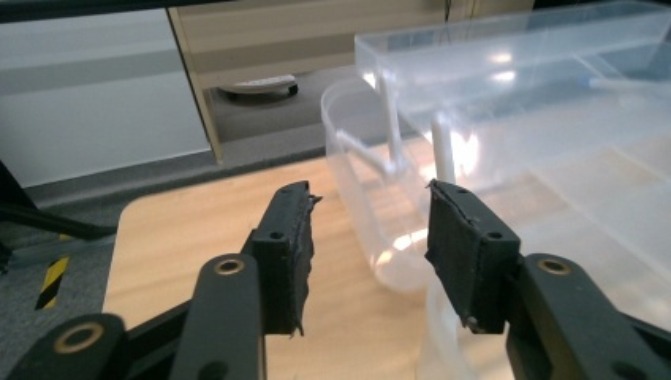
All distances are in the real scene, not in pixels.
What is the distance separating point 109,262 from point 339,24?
45.65 inches

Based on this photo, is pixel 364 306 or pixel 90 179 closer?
pixel 364 306

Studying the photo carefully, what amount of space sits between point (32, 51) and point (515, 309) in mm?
1423

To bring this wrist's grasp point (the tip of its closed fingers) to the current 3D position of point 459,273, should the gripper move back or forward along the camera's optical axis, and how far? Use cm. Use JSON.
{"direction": "back", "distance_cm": 2.8}

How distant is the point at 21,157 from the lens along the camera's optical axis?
3.954 ft

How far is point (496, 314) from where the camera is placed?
0.077 meters

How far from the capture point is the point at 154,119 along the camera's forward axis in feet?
4.206

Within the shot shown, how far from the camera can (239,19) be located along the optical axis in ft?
3.928

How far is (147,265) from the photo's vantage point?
34.2 cm

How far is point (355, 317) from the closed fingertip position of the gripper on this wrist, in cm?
21.5

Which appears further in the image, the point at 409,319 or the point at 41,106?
the point at 41,106

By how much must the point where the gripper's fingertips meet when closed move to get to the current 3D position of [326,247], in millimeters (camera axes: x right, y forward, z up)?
(-20, 243, -58)

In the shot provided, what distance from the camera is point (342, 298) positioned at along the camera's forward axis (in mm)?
311

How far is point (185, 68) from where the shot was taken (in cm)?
121.4

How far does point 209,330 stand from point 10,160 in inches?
63.51

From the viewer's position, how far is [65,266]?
1.078 metres

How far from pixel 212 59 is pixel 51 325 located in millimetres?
961

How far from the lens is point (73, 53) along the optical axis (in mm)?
1067

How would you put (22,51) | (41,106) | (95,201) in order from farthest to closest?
(95,201) > (41,106) > (22,51)

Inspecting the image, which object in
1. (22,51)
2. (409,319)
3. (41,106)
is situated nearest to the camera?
(409,319)

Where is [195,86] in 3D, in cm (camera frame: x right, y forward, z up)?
(-52.0, 126.5, 38.0)

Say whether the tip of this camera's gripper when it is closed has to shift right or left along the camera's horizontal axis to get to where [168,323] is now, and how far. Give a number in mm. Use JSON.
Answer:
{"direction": "left", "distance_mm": 42}

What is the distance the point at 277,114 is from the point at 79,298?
1141mm

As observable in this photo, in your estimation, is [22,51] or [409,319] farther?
[22,51]

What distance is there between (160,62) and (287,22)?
465 mm

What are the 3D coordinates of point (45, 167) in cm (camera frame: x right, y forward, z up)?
(-107.1, 125.3, 8.2)

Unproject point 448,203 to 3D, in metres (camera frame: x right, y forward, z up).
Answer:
(0.030, 0.092, -0.004)
